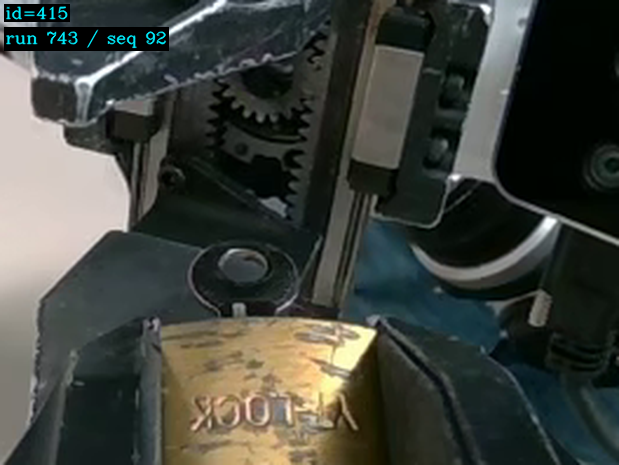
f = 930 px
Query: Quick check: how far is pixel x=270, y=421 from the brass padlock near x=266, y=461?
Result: Pixel x=270, y=421 and the brass padlock near x=266, y=461 sit about 4 mm from each other.
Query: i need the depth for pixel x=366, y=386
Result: From the lens, pixel x=366, y=386 is about 95 mm away.
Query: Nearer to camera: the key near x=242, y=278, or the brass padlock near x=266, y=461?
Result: In the depth comparison of the key near x=242, y=278 and the brass padlock near x=266, y=461, the closer one is the brass padlock.
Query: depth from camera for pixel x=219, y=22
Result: The depth of pixel x=219, y=22 is 99 mm.
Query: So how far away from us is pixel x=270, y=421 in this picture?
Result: The distance from the camera to pixel x=270, y=421 comes out to 90 mm.
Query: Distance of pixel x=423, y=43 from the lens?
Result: In this image, the depth of pixel x=423, y=43 is roughly 151 mm.
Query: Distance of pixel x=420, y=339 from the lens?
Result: Pixel x=420, y=339 appears at a camera distance of 93 mm.
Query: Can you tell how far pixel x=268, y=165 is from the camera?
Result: Relative to the camera, pixel x=268, y=165 sits at a depth of 161 mm.
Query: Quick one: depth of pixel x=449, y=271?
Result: The z-distance from the camera to pixel x=449, y=271 is 328 mm.
